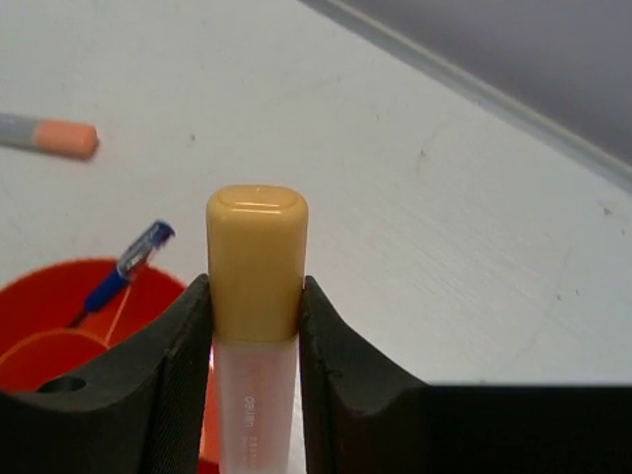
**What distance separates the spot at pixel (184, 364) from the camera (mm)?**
96 millimetres or so.

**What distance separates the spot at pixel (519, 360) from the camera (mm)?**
337 millimetres or so.

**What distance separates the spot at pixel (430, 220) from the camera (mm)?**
378 millimetres or so.

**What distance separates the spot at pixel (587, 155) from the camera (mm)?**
417 millimetres or so.

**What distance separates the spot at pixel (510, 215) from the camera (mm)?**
382 millimetres or so.

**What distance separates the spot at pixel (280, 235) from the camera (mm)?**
124 millimetres or so.

